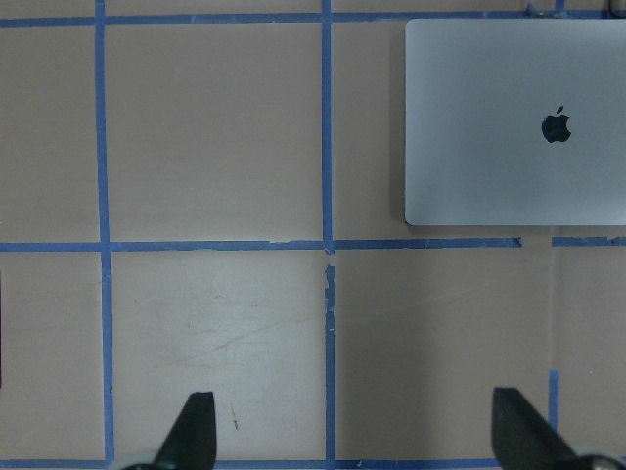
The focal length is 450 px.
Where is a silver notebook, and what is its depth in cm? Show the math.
Pixel: (518, 121)
Edge pixels: (515, 20), (515, 225)
Span in pixels = 225 − 20 = 205 px
Physical span ≈ 21.3 cm
Depth = focal length × physical span ÷ span in pixels = 450 × 21.3 ÷ 205 = 46.8 cm
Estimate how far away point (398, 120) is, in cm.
48.2
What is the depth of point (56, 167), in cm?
48.8
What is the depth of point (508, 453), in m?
0.134
